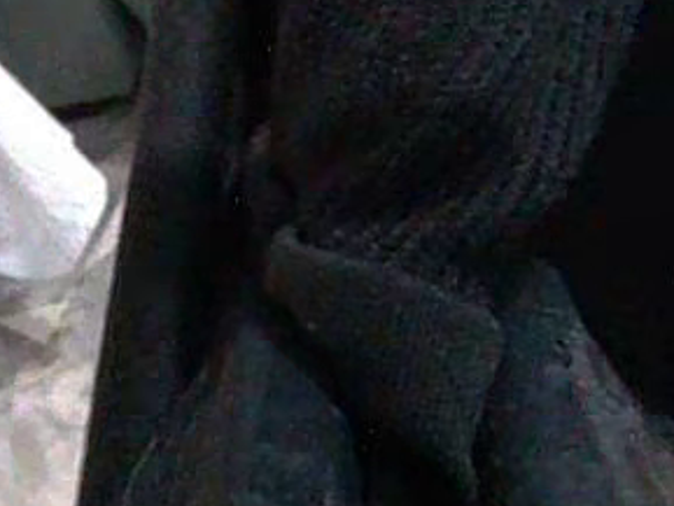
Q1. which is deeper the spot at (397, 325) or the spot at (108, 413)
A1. The farther one is the spot at (108, 413).

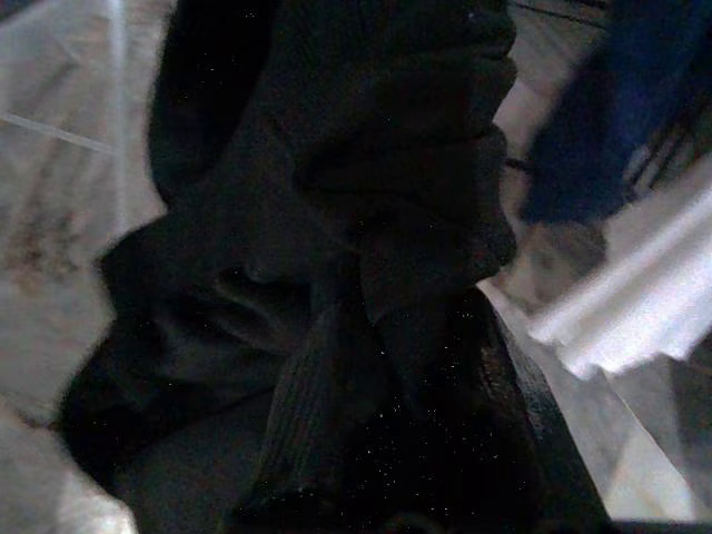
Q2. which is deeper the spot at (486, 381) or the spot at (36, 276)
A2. The farther one is the spot at (36, 276).

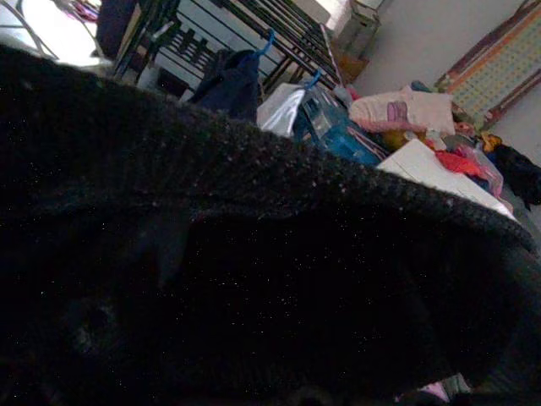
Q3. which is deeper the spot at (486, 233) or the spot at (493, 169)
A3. The farther one is the spot at (493, 169).

